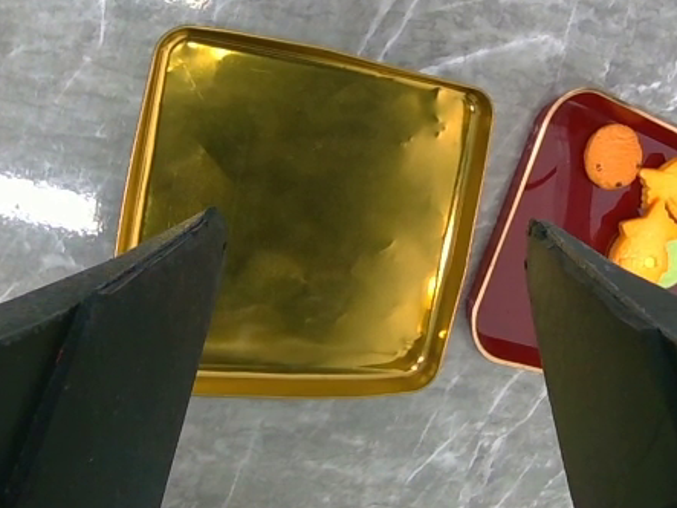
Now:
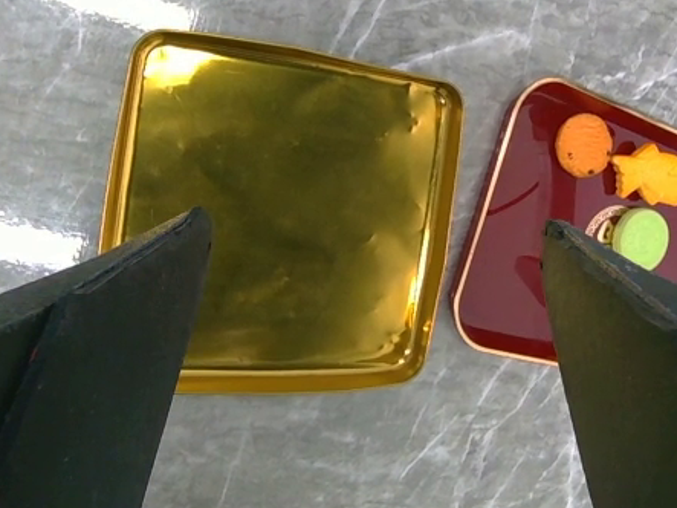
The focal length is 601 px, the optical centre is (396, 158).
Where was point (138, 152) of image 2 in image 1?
[158, 150]
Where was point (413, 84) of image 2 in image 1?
[442, 89]
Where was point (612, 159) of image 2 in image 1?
[639, 172]
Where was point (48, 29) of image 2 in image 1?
[69, 21]
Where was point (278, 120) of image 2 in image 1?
[302, 121]
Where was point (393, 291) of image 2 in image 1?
[410, 298]
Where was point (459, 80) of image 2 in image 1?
[489, 86]
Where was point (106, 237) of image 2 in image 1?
[123, 236]
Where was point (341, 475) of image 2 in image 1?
[348, 477]
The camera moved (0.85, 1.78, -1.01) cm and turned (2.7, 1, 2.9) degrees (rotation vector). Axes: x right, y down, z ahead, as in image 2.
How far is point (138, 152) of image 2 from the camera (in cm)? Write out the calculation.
Match in image 1: (158, 150)
Lens distortion: small
With the camera's turn undone = (158, 150) rotated by (-2.7, -1, -2.9) degrees = (146, 191)
Parallax in y = 191 - 152 = 39 px
Pixels from centre = 191 - 158 = 33 px
Depth = (focal length × move down - pixels from centre × move ahead) / parallax = (601 × 1.78 - 33 × (-1.01)) / 39 = (1069.78 - (-33.33)) / 39 = 1103.11 / 39 = 28.3 cm
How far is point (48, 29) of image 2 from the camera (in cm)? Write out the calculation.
Match in image 1: (69, 21)
Lens distortion: small
With the camera's turn undone = (69, 21) rotated by (-2.7, -1, -2.9) degrees = (52, 66)
Parallax in y = 66 - 29 = 37 px
Pixels from centre = 66 - 158 = -92 px
Depth = (focal length × move down - pixels from centre × move ahead) / parallax = (601 × 1.78 - (-92) × (-1.01)) / 37 = (1069.78 - 92.92) / 37 = 976.86 / 37 = 26.4 cm
